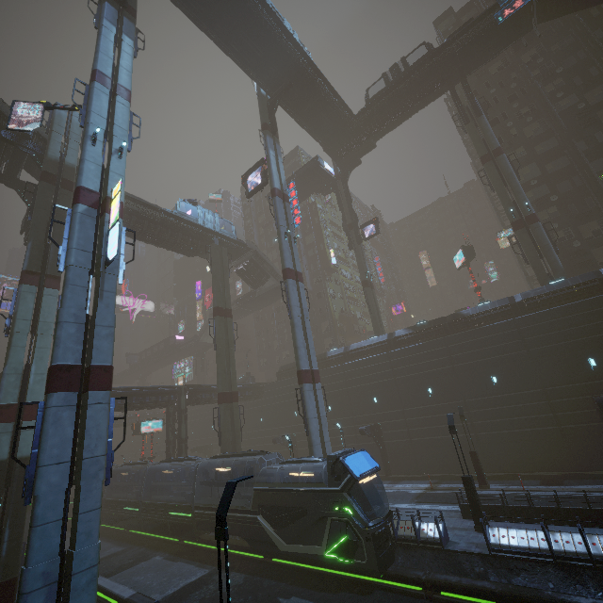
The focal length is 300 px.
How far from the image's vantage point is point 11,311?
2000cm

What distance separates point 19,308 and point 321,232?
1800 inches

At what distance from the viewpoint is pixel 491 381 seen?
87.4 feet

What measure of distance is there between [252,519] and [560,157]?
159ft

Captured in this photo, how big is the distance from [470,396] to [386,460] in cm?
1060

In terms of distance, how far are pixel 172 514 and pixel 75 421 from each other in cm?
1582

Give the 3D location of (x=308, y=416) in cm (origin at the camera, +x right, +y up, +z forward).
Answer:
(53, -858, 2241)

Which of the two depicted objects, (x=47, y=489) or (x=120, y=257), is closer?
(x=47, y=489)

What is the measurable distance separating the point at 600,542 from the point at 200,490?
2261 cm

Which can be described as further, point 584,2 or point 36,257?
point 584,2

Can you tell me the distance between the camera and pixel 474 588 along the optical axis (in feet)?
38.6

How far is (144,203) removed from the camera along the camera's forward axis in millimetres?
31703

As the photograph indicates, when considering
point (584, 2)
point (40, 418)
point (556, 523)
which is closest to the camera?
point (40, 418)

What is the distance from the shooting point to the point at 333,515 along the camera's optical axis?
14.7 metres

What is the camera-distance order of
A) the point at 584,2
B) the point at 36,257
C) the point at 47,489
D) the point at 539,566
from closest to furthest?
1. the point at 47,489
2. the point at 539,566
3. the point at 36,257
4. the point at 584,2

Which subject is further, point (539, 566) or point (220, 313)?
point (220, 313)

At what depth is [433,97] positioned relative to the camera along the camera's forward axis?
37750 millimetres

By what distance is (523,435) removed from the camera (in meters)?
24.4

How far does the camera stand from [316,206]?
5950 cm

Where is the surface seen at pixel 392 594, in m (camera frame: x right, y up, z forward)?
(4.03, -13.01, 13.37)

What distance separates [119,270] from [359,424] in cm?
2867

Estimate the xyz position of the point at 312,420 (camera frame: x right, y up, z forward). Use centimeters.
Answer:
(80, -883, 2233)

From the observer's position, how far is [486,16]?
3098cm
